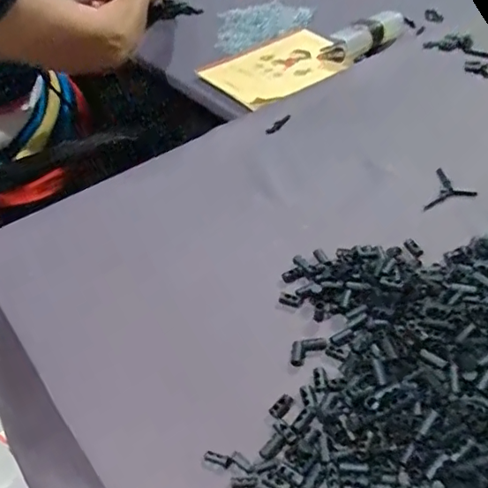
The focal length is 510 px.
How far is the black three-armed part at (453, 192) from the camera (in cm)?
51.4
